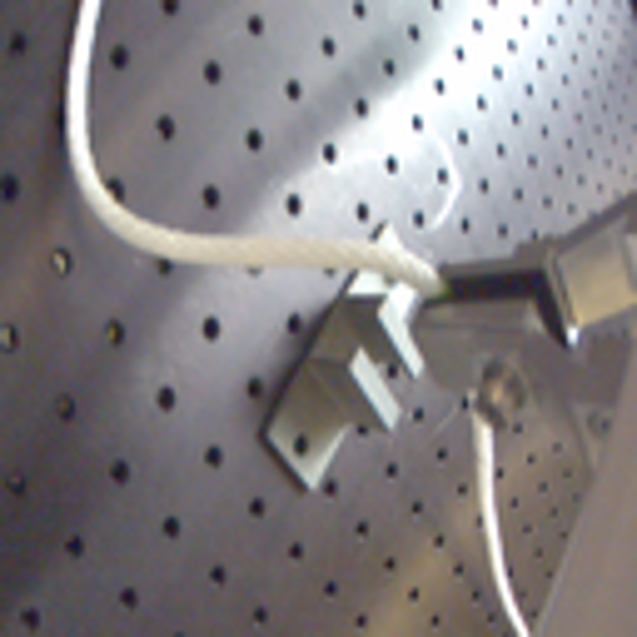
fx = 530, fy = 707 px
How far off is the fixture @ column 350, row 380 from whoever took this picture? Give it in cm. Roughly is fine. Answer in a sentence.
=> Measured from the camera, the fixture @ column 350, row 380 is 19 centimetres away.
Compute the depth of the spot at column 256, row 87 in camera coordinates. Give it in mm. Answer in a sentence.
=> The distance between the lens and the spot at column 256, row 87 is 192 millimetres.
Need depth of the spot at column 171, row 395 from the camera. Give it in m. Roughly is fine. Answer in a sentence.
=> The spot at column 171, row 395 lies at roughly 0.18 metres from the camera.
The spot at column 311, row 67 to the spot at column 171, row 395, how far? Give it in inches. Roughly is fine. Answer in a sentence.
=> Going straight from the spot at column 311, row 67 to the spot at column 171, row 395 covers 4 inches.
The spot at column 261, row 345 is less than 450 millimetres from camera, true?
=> Yes
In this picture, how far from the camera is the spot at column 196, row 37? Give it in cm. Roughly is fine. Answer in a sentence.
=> From where the picture was taken, the spot at column 196, row 37 is about 18 centimetres away.
